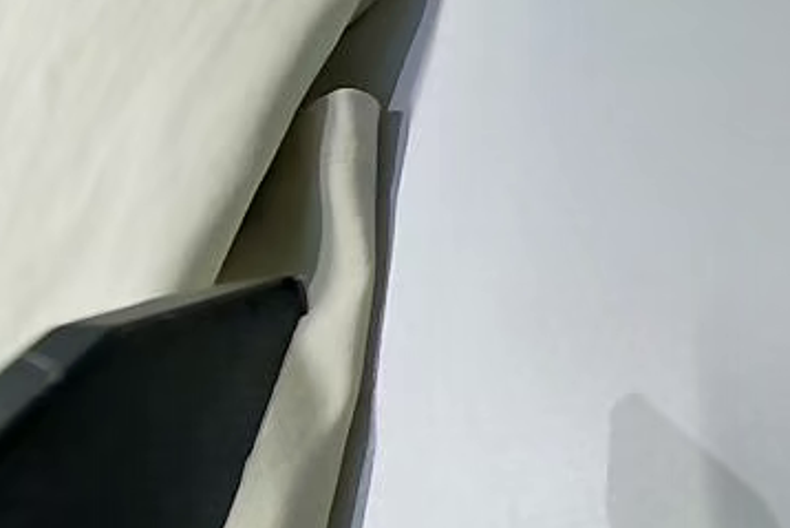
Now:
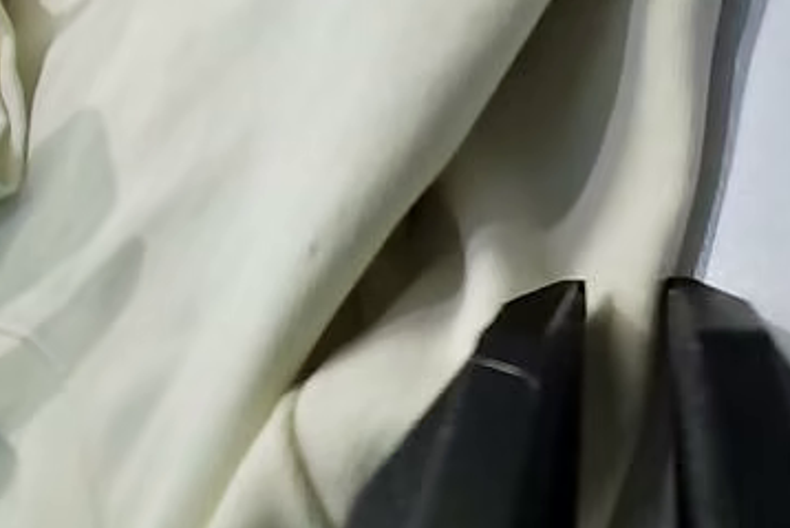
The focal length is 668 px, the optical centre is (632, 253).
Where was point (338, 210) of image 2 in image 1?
hidden
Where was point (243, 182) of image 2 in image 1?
hidden
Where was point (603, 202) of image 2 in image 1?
[324, 294]
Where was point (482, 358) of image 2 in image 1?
on the gripper
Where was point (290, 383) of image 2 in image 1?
hidden
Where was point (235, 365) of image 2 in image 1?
hidden
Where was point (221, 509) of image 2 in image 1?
out of view
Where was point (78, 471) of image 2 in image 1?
out of view
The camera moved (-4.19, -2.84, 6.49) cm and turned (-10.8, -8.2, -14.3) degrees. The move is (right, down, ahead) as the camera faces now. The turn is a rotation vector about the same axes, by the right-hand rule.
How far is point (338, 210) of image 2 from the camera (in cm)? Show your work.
Match in image 1: hidden, so can't triangulate
Depth ≈ 9.9 cm
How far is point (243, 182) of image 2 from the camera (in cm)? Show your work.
Match in image 1: hidden, so can't triangulate
Depth ≈ 13.5 cm
